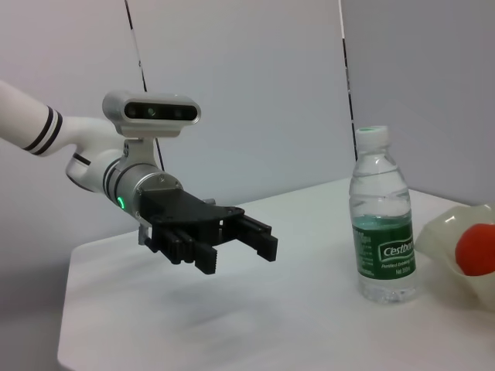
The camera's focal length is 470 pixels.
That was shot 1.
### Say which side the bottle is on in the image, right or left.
right

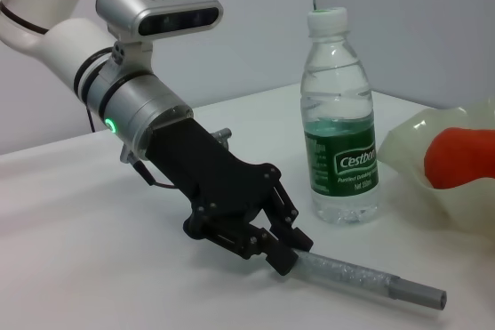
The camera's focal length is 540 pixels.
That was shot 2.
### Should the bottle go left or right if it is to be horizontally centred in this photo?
left

